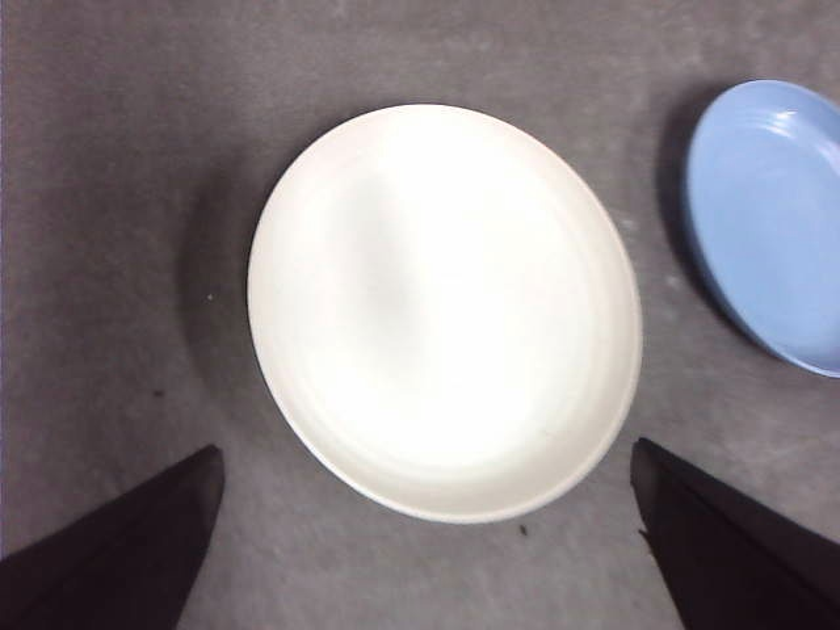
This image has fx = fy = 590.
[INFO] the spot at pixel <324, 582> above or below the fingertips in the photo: below
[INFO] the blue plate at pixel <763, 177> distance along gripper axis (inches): 12
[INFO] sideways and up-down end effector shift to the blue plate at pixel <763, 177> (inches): right 9 and up 1
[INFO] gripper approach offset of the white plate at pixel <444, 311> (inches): 7
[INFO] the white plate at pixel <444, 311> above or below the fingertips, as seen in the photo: above
